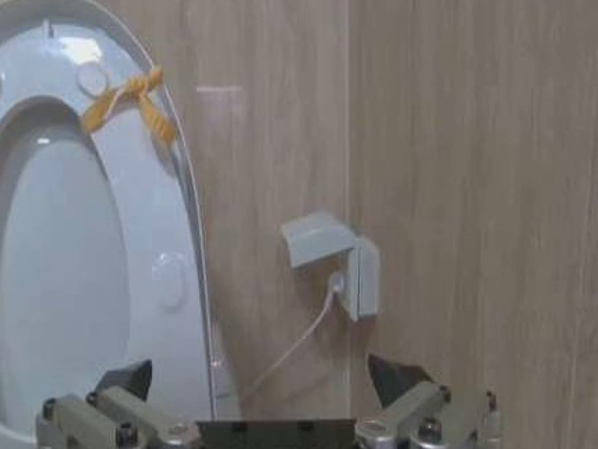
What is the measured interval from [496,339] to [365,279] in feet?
0.940

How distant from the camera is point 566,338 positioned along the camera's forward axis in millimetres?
382

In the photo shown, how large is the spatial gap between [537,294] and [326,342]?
506 mm

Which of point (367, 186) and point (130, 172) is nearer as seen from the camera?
point (130, 172)

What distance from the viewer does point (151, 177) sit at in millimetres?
509

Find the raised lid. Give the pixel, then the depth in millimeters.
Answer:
[46,241], 531 millimeters

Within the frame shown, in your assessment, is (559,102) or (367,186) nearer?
(559,102)

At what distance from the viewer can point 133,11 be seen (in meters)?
0.776

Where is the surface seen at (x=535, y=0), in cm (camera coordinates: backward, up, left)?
(-40.5, 14.2, -19.8)

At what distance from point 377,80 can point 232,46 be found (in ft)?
0.887

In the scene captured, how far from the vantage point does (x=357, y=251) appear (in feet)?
2.427

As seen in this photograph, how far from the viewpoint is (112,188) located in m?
0.503

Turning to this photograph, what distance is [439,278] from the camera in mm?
568

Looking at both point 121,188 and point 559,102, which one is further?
point 121,188

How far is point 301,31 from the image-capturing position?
843mm

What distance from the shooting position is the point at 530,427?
42.1 centimetres

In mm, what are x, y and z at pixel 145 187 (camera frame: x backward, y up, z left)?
(-507, 33, 179)
